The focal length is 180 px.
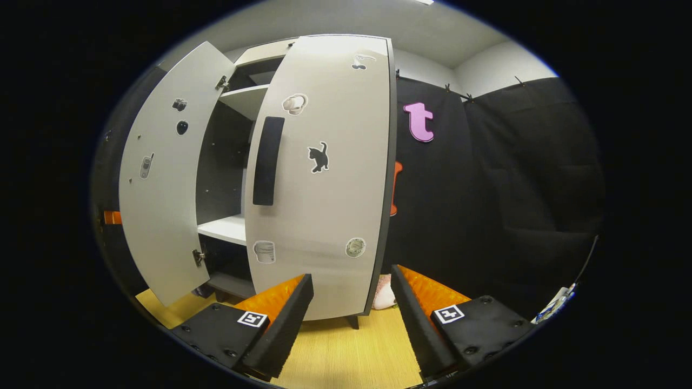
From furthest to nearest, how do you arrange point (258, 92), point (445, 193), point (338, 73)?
point (445, 193) → point (258, 92) → point (338, 73)

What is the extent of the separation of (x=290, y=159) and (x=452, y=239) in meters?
1.013

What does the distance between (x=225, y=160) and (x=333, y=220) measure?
465 millimetres

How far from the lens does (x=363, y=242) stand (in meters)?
0.349

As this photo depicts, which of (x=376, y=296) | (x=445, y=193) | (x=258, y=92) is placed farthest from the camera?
(x=445, y=193)

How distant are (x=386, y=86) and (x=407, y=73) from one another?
3.201 ft

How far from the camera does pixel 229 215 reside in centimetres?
54.1

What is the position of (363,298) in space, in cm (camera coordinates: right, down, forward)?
(4.0, 28.4, 36.7)

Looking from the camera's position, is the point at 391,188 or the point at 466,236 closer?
the point at 391,188

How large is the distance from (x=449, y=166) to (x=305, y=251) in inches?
36.84

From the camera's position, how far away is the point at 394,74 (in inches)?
12.92

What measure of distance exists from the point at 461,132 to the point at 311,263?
116.1 cm

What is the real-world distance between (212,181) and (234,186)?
0.139 m

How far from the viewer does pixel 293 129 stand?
0.930 feet

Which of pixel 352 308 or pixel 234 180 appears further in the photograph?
pixel 234 180

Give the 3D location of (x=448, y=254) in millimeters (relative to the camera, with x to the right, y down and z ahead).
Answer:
(625, 386, 885)

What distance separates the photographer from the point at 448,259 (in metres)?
0.886

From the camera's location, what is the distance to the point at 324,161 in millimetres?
310

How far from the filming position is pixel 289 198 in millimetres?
297

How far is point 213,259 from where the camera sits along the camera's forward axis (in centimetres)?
42.6

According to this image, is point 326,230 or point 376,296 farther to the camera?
point 376,296

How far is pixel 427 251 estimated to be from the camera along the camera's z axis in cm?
88.8

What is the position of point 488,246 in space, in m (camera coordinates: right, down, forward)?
(0.814, 0.310, 0.707)
